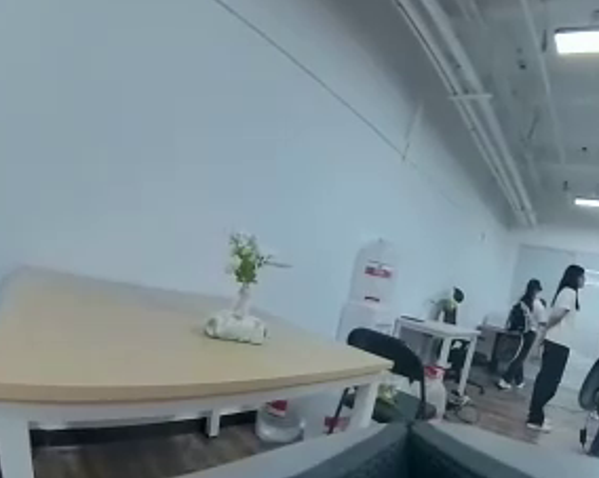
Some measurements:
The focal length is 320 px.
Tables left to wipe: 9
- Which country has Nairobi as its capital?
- Kenya
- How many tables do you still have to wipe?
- I still have 9 tables to wipe.
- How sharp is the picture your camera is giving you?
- The picture is soft and a little blurry, with little fine detail.
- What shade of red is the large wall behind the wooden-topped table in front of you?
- It's pale bluish-white, not red.
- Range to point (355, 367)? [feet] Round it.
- Approximately 3 ft
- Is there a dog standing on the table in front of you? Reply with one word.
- No
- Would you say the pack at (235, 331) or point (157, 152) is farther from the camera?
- Point (157, 152)
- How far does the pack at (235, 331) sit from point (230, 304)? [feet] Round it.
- Approximately 2 ft
